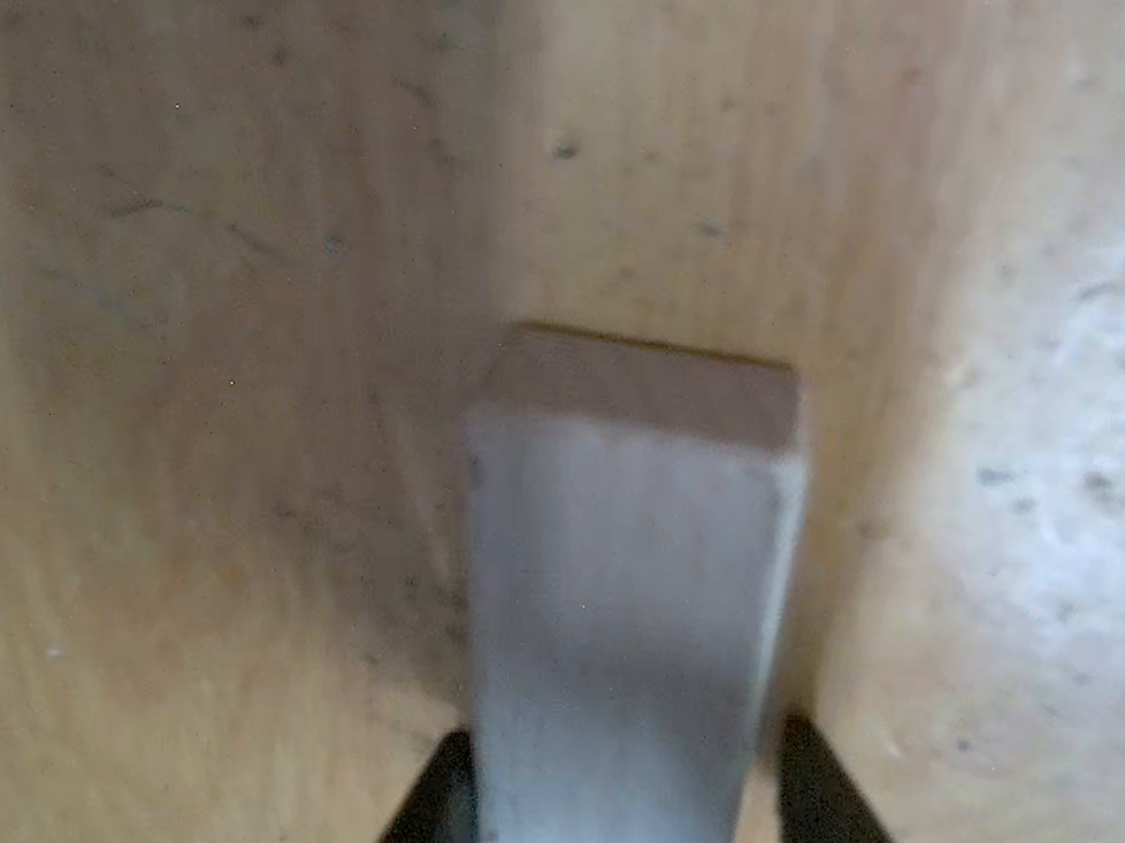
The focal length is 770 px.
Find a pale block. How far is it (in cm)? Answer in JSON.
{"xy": [628, 554], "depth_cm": 6.7}
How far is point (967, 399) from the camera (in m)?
0.069
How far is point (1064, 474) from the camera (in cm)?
7.0
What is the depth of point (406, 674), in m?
0.102
